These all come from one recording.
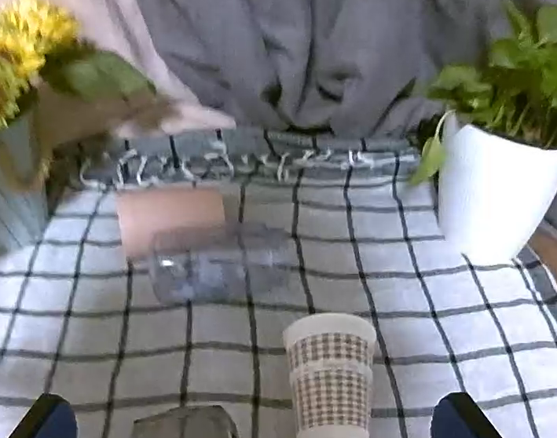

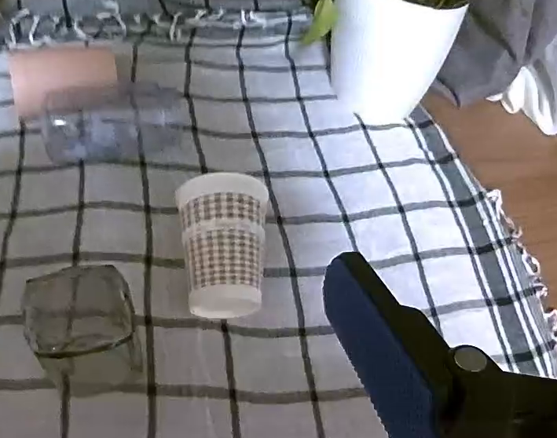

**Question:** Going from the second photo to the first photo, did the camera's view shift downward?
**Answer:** no

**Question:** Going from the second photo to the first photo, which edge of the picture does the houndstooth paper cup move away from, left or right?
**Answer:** left

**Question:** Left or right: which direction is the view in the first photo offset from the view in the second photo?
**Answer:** left

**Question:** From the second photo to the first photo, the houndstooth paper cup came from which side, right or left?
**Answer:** left

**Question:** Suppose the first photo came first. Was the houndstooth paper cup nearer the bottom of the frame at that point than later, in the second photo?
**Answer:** yes

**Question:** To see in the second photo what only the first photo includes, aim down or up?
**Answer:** up

